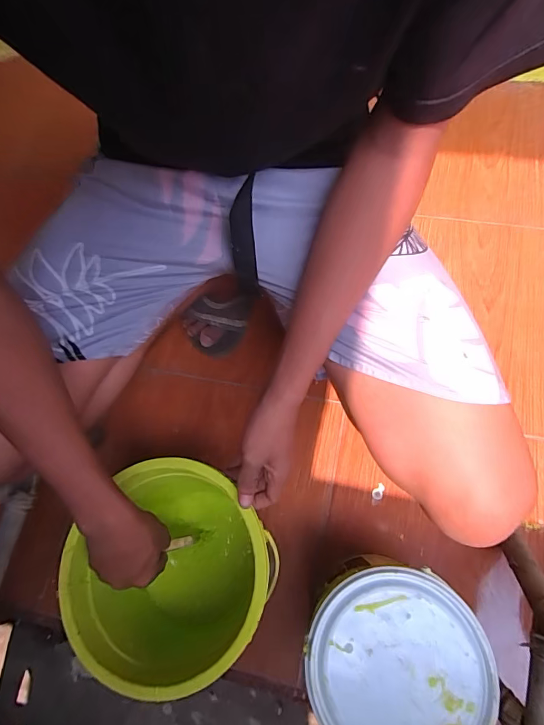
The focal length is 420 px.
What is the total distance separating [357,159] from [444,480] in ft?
0.951

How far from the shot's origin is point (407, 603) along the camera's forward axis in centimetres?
41.5

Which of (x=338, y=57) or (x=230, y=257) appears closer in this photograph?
(x=338, y=57)

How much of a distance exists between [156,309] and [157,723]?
602 mm

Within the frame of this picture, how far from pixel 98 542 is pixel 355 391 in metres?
0.291

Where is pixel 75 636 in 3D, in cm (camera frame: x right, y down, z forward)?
(-20.4, 28.5, 43.1)

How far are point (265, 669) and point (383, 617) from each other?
262mm

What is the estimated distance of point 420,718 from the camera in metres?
0.384

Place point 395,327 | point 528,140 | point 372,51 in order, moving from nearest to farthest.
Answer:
point 372,51 → point 395,327 → point 528,140

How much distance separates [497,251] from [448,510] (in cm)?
57.9

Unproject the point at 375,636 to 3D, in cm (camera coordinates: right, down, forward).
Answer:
(10.1, 27.0, 40.9)

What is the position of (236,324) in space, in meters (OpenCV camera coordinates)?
(-0.062, -0.067, 0.738)

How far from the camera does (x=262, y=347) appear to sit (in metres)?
0.742

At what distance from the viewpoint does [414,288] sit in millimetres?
398

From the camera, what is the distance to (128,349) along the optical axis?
481 mm

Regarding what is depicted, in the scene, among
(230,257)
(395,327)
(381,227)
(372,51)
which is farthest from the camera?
(230,257)

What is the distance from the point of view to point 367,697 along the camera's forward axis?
39.2cm

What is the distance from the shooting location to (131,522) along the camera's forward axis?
39.9 cm

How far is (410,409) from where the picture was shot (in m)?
0.392

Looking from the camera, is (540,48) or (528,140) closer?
(540,48)

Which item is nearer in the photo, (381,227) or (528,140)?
(381,227)

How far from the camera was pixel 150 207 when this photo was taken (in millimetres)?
450

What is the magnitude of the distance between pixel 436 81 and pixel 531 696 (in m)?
0.581
